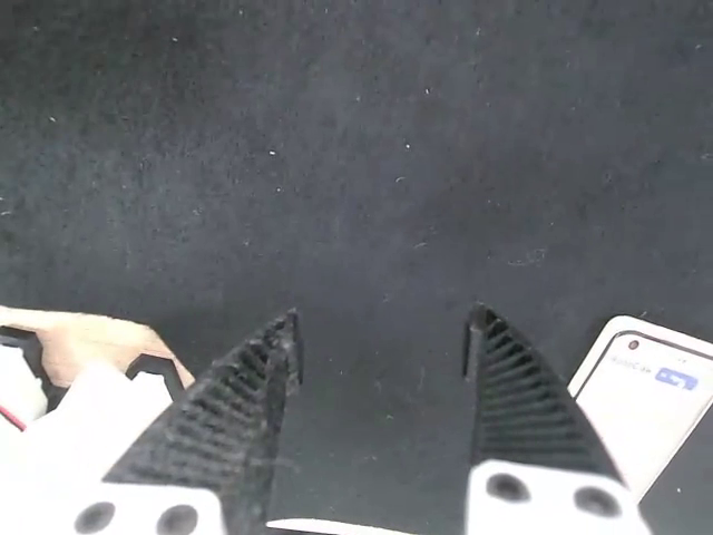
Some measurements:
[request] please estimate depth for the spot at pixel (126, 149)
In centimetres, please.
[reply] 18.3 centimetres
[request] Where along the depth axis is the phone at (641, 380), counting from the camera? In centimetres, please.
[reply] 24.0 centimetres
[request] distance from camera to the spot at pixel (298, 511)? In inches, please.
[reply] 10.6 inches
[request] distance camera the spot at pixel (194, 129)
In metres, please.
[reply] 0.184 metres
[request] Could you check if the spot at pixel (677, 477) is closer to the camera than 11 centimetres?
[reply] no
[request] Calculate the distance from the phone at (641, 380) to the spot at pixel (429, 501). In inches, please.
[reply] 4.9 inches
